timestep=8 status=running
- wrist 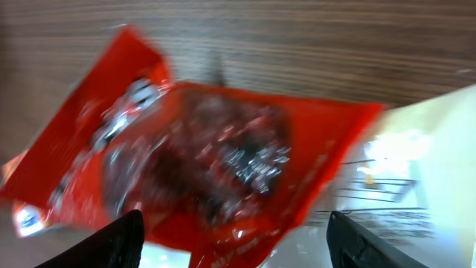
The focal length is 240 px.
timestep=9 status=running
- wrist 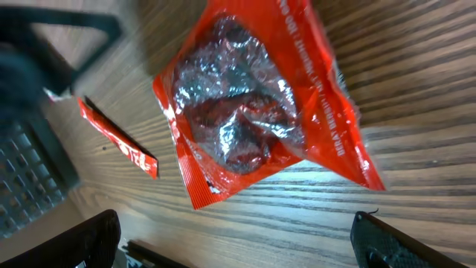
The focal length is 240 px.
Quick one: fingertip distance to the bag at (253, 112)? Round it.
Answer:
about 0.05 m
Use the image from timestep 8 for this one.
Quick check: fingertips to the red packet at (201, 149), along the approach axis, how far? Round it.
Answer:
about 0.04 m
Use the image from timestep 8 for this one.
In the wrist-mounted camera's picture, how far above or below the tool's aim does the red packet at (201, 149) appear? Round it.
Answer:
0.01 m up
